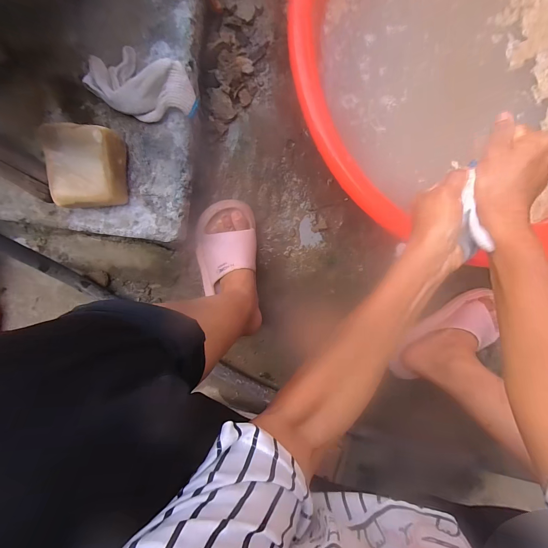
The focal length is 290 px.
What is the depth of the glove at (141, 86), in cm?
38.8
